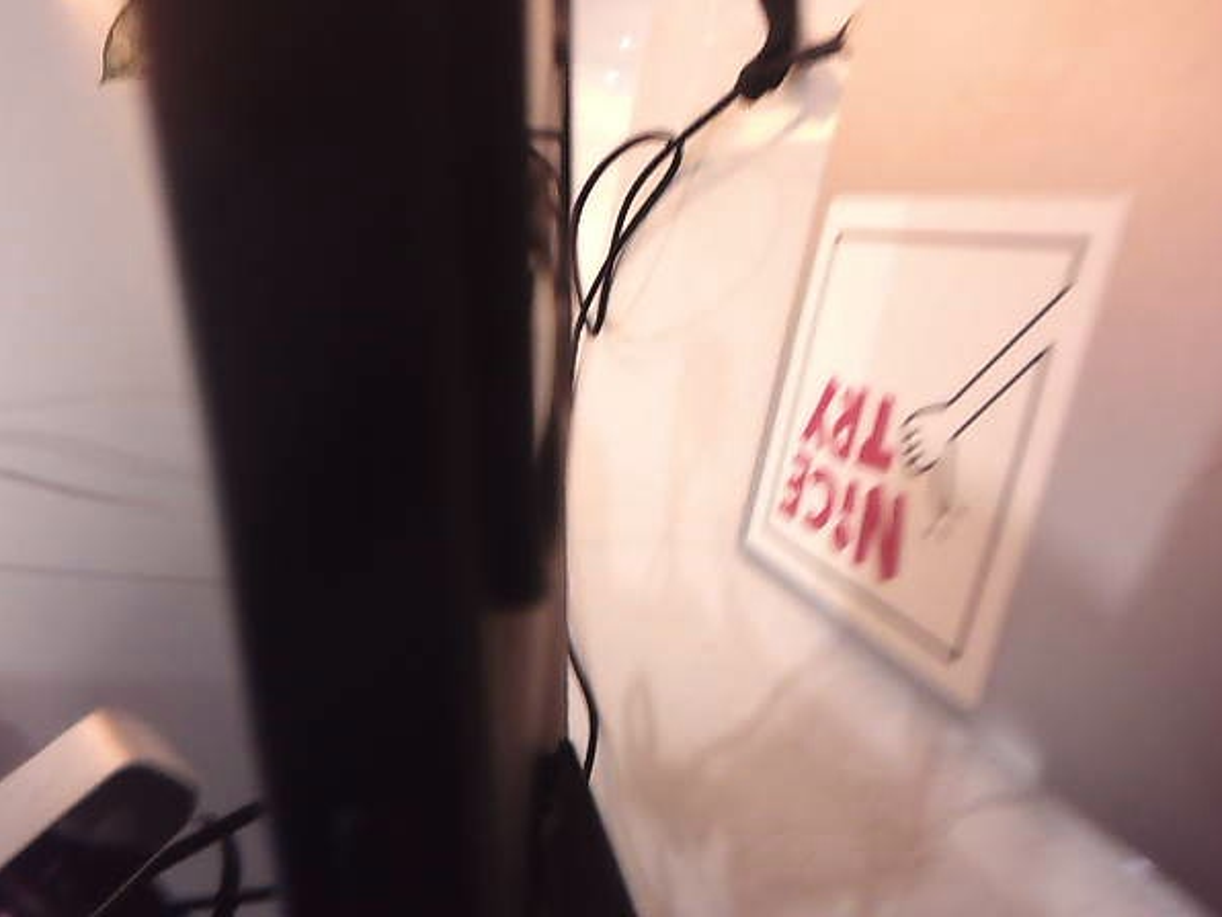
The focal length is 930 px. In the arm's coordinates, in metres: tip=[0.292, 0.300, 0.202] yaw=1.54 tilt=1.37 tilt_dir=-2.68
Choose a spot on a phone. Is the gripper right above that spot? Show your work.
Phone: pixel (339, 446)
Spot straight below the gripper: (1191, 836)
Gap right in the image ≈ 0.041 m (as if seen from straight overhead; perspective puts the point's pixel left of the landing spot)
Gap up in the image ≈ 0.014 m
Image right, in the arm's axes = (cos(yaw), sin(yaw)) = (cos(1.54), sin(1.54)) = (0.031, 1.000)
Image up, in the arm's axes = (-sin(yaw), cos(yaw)) = (-1.000, 0.031)
Move = gap right × image right + gap up × image up = 0.041 × (0.031, 1.000) + 0.014 × (-1.000, 0.031) = (-0.013, 0.041) m
New position = tip + move = (0.292, 0.300) + (-0.013, 0.041) = (0.279, 0.341) m
Distance to move = √((-0.013)² + 0.041²) = 0.043 m
Lined up (within 0.02 m)? 0.043 ≥ 0.02, so no
